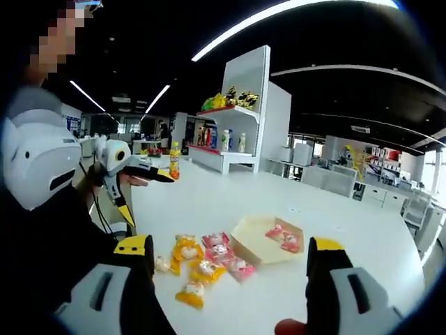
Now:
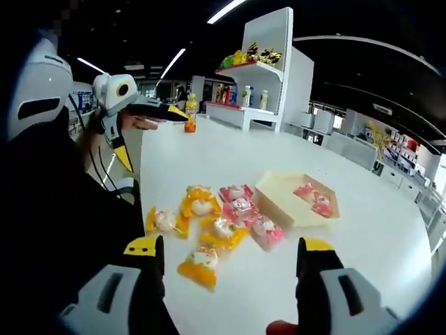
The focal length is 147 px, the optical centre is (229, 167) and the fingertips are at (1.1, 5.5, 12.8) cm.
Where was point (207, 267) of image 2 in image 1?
[196, 294]
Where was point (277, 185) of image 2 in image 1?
[250, 230]
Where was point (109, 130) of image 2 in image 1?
[111, 188]
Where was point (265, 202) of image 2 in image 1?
[239, 247]
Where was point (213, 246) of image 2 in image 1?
[199, 281]
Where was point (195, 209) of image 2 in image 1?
[184, 254]
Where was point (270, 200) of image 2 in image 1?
[242, 245]
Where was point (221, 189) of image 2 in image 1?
[203, 237]
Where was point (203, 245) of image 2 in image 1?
[192, 280]
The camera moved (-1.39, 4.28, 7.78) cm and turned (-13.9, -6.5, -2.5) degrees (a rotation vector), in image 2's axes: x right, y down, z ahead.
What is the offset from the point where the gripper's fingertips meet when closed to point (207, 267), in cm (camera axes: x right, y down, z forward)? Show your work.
In image 1: (196, 294)
Lens distortion: too large to triangulate
Depth by eye ≈ 14.2 cm
Right of the camera ≈ -2.6 cm
Down from the camera ≈ 11.7 cm
Offset = (right, down, depth) - fingertips = (-2.6, 11.7, 14.2) - (1.1, 5.5, 12.8) = (-3.7, 6.2, 1.4) cm
Would closing now pinch that exact spot? no
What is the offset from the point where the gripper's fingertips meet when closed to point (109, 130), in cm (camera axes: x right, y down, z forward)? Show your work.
In image 1: (111, 188)
Lens distortion: large, but it has little effect on this depth
With the camera's turn undone = (111, 188) rotated by (13.9, 6.5, 2.5) degrees = (136, 147)
Shift in x = 136 - 109 = 27 px
Pixels from centre = 136 - 229 = -93 px
Depth = (focal length · move right - pixels from centre · move ahead) / shift = (147 · (-1.39) - (-93) · 7.78) / 27 = (-204.33 - (-723.54)) / 27 = 519.21 / 27 = 19.2 cm
Right of the camera ≈ -21.5 cm
Down from the camera ≈ -6.8 cm
Offset = (right, down, depth) - fingertips = (-21.5, -6.8, 19.2) - (1.1, 5.5, 12.8) = (-22.6, -12.3, 6.4) cm
Would closing now pinch that exact spot? no
